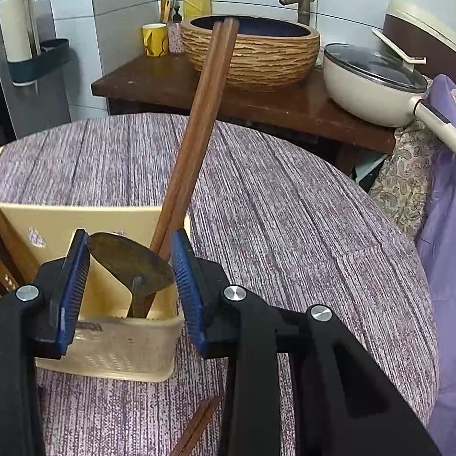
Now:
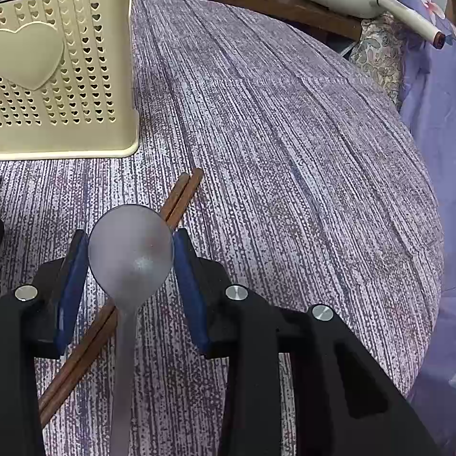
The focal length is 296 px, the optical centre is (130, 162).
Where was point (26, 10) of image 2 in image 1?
hidden
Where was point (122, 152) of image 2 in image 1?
[158, 379]
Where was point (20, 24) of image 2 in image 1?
hidden
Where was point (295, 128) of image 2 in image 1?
hidden
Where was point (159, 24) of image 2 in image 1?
hidden
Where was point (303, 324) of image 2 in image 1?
on the gripper
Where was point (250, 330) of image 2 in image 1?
on the gripper
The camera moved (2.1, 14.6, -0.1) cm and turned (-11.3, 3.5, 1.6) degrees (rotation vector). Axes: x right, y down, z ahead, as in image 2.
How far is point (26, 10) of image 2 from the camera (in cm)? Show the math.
Match in image 1: hidden, so can't triangulate
Estimated depth: about 14.3 cm
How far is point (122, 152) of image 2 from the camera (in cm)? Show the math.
Match in image 1: (158, 379)
Lens distortion: too large to triangulate
Estimated depth: about 23.1 cm
